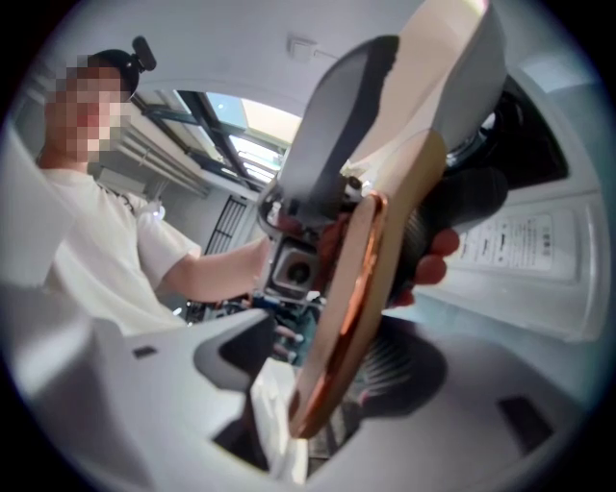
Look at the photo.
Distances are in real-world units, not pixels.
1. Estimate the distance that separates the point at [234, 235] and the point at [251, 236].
approx. 0.672 metres
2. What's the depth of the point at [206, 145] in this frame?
approx. 2.766 metres
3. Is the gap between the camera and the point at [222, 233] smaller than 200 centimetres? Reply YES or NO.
NO
